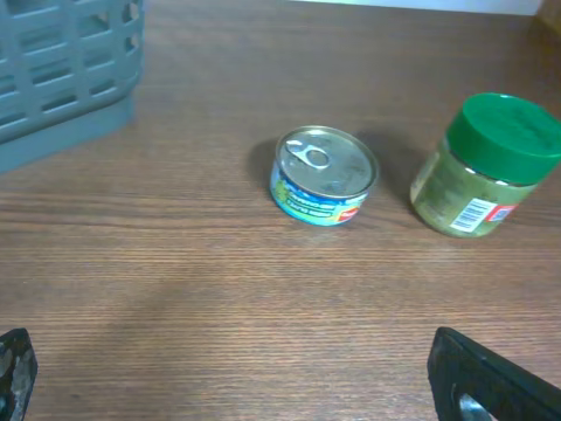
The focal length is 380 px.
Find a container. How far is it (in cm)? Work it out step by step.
Location: (504, 145)
Opposite edges: (448, 130), (522, 199)
Span in pixels = √((522 - 448)² + (199 - 130)²) = 101 px
Physical span ≈ 6.4 cm
Depth = focal length × physical span / span in pixels = 380 × 6.4 / 101 = 24.1 cm
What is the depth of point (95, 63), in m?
0.265
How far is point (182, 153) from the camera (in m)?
0.315
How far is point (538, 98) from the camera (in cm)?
42.9
